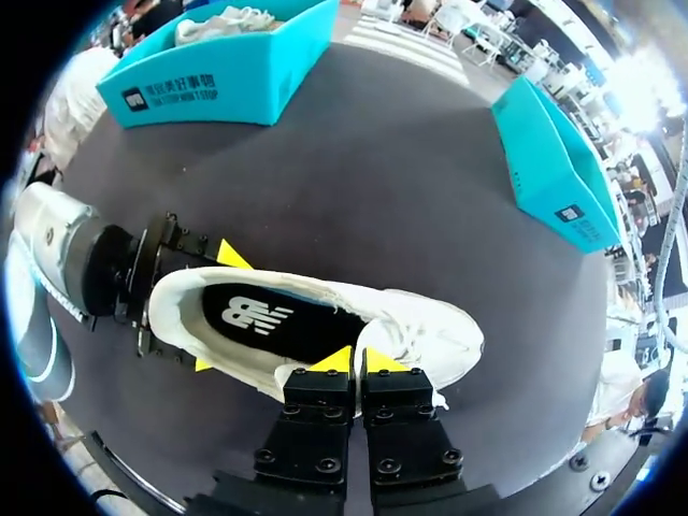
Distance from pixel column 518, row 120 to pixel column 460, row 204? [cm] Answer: 27.0 centimetres.
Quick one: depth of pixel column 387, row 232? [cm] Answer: 25.5 centimetres.
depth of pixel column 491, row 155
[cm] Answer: 33.7 centimetres.
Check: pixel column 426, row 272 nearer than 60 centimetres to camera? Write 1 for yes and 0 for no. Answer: 1
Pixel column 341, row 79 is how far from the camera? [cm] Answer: 29.5 centimetres.
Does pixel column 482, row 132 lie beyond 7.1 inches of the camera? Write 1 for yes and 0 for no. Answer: 1
